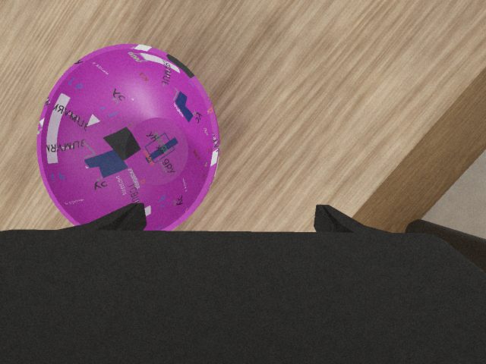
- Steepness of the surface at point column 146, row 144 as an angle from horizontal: 0°
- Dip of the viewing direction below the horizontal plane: 80°
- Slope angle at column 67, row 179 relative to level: 66°
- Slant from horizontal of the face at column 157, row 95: 40°
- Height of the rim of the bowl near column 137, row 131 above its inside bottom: 2 inches
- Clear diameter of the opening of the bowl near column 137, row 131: 6 inches
